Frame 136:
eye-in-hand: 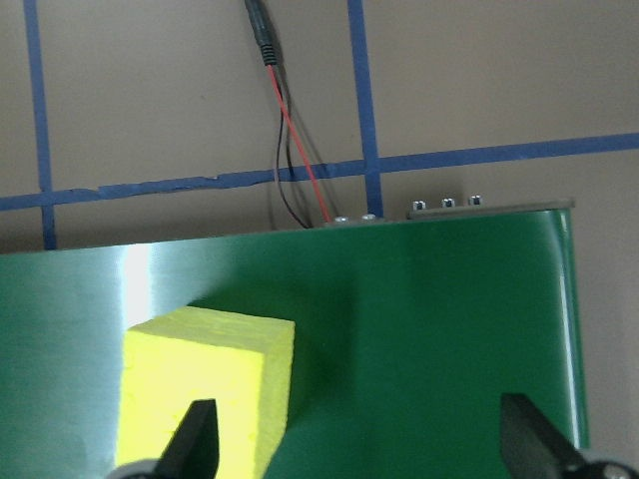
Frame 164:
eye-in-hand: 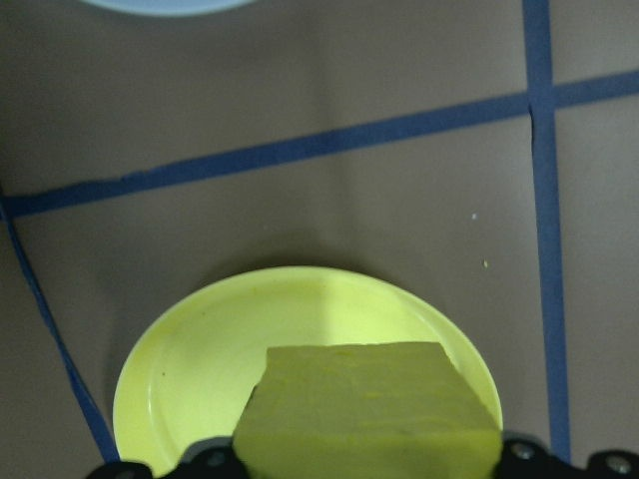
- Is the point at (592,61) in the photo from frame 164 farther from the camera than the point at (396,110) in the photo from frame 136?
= Nope
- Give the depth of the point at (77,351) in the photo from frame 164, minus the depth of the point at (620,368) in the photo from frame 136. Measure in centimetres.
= -4.8
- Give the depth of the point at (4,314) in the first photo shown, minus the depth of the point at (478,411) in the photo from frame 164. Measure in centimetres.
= 14.7
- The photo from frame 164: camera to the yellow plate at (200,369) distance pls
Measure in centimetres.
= 23.4
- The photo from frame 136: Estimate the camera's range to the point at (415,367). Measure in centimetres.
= 23.4
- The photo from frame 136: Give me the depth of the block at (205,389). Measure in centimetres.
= 19.2
